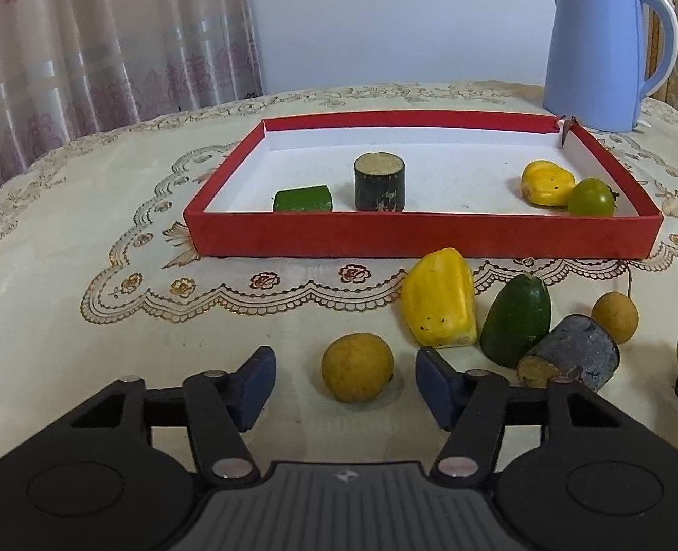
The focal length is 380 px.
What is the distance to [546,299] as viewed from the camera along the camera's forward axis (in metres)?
0.150

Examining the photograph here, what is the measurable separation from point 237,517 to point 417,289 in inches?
5.85

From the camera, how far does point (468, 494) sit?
53 millimetres

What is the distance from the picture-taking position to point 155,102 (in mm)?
881

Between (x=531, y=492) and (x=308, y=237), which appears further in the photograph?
(x=308, y=237)

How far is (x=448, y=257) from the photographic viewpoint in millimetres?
185

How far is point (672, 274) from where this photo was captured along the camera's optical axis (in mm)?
192

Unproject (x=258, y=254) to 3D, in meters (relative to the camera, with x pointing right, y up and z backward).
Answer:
(-0.051, 0.013, -0.239)

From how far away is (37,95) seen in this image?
592mm

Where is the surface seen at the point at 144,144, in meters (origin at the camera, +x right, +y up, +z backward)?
(-0.271, 0.179, -0.466)

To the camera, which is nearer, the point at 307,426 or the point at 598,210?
the point at 307,426

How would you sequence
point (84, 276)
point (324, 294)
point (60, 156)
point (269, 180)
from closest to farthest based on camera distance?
point (324, 294) < point (84, 276) < point (269, 180) < point (60, 156)

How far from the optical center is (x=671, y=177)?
0.963ft

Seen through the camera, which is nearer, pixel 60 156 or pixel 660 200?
pixel 660 200

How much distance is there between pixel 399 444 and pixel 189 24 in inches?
49.22

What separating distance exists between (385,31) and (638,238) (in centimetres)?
109.0

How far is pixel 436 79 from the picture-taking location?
105.7 cm

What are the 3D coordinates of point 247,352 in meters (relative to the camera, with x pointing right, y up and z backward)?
(-0.045, -0.038, -0.184)

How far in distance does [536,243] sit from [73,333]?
29.1cm

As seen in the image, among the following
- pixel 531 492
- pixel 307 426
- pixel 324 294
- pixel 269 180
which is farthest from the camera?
pixel 269 180

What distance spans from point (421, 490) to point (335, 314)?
14.7cm

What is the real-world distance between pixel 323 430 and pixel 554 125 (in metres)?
0.360

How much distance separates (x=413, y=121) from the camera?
350mm
